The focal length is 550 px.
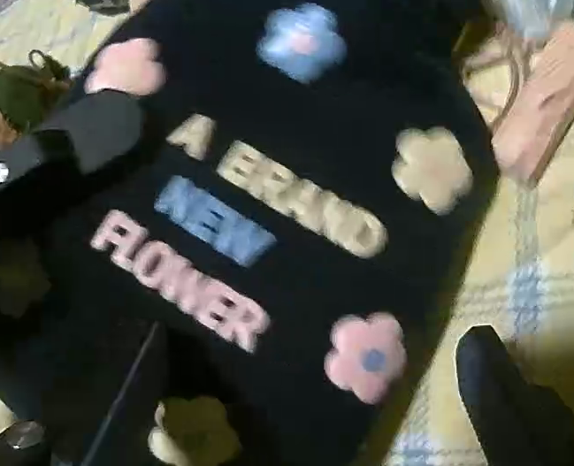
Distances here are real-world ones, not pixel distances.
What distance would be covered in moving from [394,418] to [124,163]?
101 mm

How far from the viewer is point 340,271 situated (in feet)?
0.421

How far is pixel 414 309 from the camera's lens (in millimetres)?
131

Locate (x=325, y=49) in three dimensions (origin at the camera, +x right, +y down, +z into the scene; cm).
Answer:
(1.0, -4.9, 13.9)

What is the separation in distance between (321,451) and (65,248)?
78 mm

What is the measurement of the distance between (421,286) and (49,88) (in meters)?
0.245

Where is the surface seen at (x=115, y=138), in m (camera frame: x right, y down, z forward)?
(-0.042, -0.023, 0.128)

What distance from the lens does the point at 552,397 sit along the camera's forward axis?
0.278ft

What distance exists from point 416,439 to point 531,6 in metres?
0.139

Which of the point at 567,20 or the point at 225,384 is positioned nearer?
the point at 225,384

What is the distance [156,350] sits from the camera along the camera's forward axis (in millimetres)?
103

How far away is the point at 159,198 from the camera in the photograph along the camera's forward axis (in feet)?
0.421

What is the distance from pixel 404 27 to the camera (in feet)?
0.469

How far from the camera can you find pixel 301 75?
0.138 m

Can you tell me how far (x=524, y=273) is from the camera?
0.140m

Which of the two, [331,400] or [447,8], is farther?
[447,8]

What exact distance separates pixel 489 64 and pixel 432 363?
9.8 cm

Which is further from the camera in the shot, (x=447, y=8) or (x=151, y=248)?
(x=447, y=8)

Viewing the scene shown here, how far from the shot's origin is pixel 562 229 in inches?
5.39

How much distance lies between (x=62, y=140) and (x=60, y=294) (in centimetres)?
3.7

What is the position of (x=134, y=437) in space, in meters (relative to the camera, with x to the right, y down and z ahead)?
(-0.027, 0.036, 0.088)
